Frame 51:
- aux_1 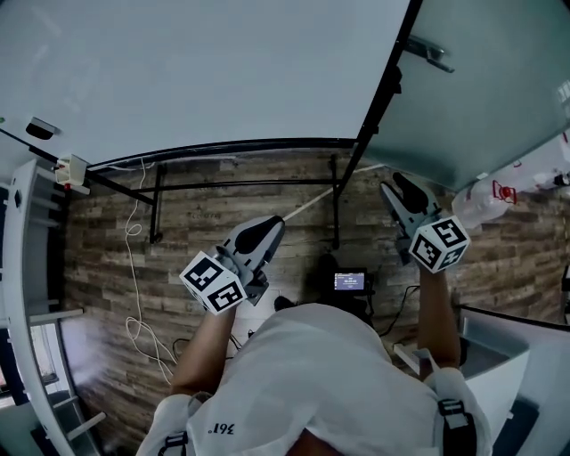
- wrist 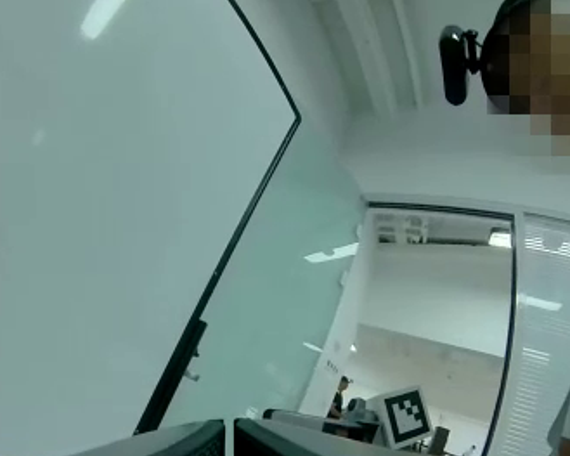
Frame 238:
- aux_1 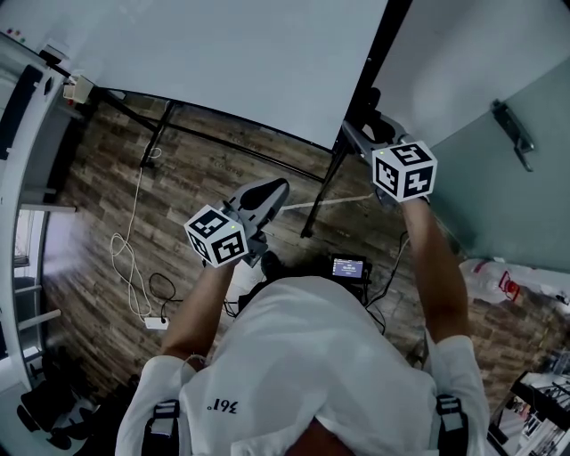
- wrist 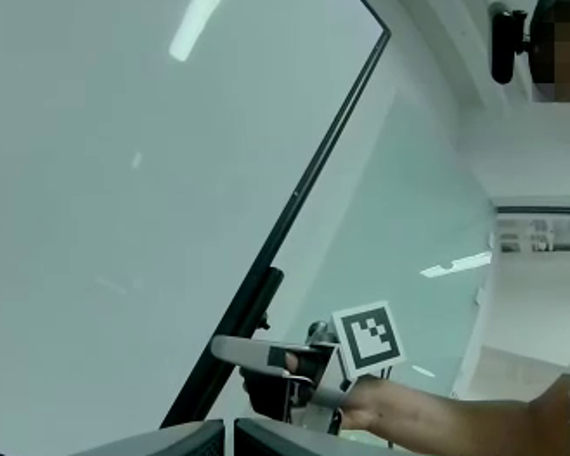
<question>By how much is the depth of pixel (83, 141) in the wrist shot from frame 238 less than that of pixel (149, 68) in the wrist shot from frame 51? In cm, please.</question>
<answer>15.8 cm</answer>
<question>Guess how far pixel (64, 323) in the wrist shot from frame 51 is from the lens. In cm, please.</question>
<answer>24.1 cm</answer>
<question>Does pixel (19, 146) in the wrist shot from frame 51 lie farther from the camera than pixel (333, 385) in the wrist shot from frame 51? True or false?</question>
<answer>false</answer>
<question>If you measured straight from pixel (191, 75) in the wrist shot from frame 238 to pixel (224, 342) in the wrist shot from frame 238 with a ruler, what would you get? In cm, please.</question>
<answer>28.5 cm</answer>
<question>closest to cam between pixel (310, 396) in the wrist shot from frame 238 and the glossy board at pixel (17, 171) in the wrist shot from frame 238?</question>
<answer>the glossy board at pixel (17, 171) in the wrist shot from frame 238</answer>
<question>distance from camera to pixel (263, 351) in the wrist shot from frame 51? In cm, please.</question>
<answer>89.6 cm</answer>
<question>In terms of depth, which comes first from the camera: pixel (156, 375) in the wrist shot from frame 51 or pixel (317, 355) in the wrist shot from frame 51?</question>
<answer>pixel (156, 375) in the wrist shot from frame 51</answer>
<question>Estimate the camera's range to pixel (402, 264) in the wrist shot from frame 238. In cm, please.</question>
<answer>86.0 cm</answer>
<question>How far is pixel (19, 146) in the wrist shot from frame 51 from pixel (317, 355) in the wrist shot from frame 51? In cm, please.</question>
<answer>125.0 cm</answer>
